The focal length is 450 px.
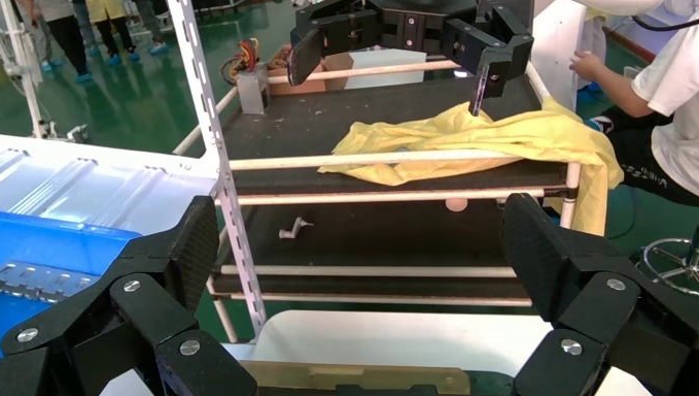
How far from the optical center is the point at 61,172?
2.163 feet

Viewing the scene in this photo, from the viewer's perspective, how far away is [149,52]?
4.851 meters

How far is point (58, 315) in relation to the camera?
0.316ft

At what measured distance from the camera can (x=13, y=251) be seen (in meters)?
0.466

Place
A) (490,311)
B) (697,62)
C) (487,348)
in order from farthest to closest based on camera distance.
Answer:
1. (490,311)
2. (697,62)
3. (487,348)

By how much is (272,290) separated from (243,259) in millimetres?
683

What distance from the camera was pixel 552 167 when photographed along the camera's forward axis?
114.4cm

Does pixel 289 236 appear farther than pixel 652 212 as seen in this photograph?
No

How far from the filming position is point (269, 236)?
1.547 meters

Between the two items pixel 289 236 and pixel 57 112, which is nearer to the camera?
pixel 289 236

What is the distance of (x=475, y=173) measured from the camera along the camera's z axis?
3.708 ft

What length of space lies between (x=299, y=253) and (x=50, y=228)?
1.055 meters

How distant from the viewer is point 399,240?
1.519 m

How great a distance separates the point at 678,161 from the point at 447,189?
0.672 metres

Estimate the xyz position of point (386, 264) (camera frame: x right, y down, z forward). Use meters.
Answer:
(0.115, 0.208, 1.421)

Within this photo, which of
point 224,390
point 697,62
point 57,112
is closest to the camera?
point 224,390

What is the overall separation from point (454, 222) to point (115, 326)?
1554 mm

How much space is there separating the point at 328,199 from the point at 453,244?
0.547m

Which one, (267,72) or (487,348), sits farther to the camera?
(267,72)

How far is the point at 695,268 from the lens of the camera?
5.325ft

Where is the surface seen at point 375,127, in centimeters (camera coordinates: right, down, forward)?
(7.6, -21.3, 134.7)

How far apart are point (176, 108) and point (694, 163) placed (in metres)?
3.607

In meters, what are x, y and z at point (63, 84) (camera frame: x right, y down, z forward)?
(-2.792, -1.111, 4.207)
